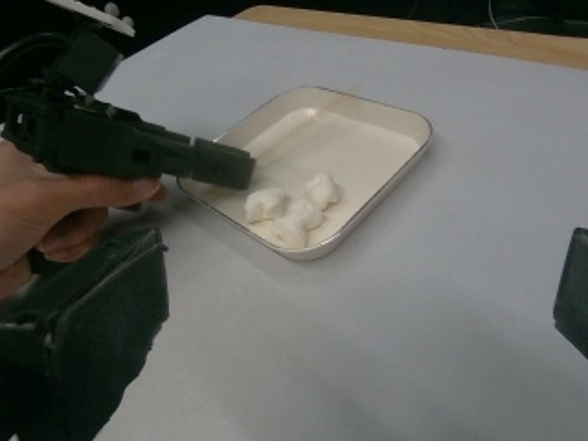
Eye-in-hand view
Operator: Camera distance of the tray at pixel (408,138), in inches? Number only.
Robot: 11.5
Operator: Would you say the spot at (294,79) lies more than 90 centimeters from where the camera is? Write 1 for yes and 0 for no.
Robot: 0
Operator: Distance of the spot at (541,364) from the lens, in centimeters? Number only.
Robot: 16.9
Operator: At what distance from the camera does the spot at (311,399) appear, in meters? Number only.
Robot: 0.184
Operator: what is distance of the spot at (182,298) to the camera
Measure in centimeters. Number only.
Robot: 24.4
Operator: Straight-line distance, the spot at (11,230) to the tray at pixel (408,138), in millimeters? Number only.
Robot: 255
